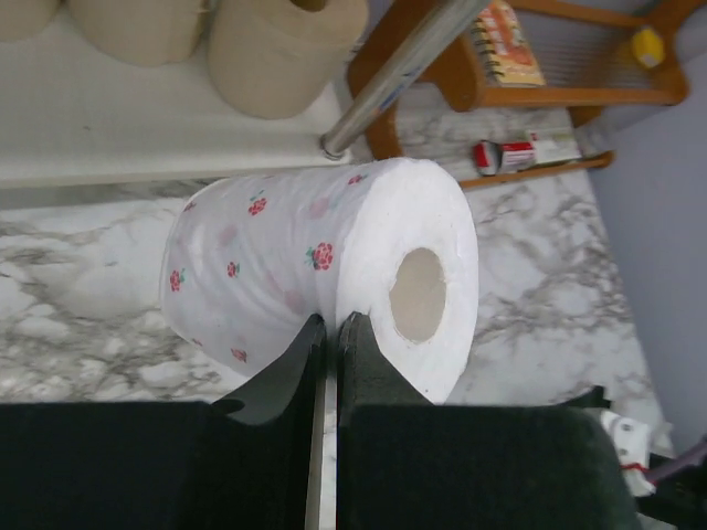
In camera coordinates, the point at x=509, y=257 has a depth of 621 mm.
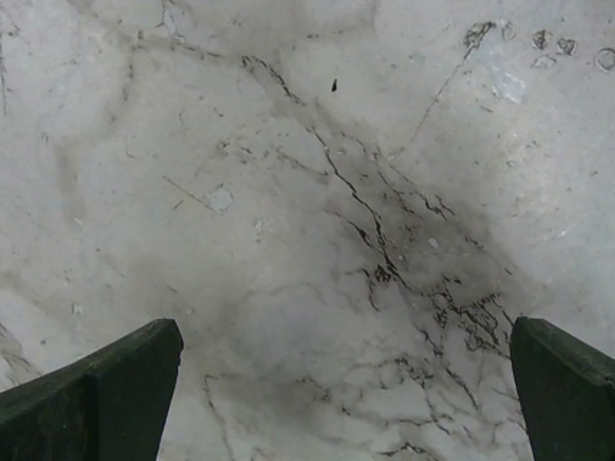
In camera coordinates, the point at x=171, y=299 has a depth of 179 mm.
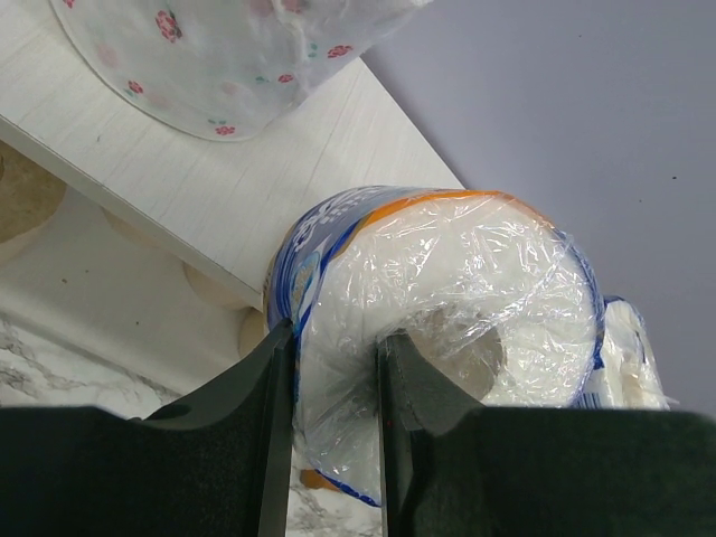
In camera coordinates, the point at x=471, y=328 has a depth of 126 mm.
